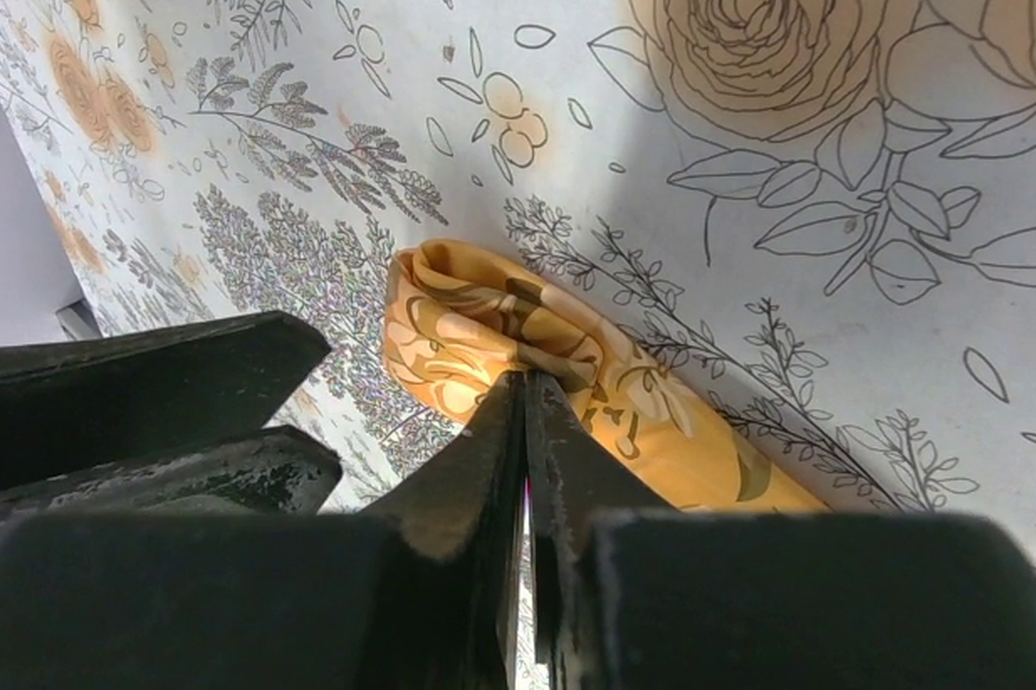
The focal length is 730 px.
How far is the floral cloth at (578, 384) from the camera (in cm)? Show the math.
Actual span ≈ 8.6 cm
Opposite edges: (387, 298), (800, 485)
Apparent span = √((800 - 387)² + (485 - 298)²) = 453 px
Depth = focal length × actual span / apparent span = 730 × 8.6 / 453 = 13.9 cm
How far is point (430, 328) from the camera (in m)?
0.145
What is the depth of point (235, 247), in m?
0.252
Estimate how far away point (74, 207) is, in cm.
36.7
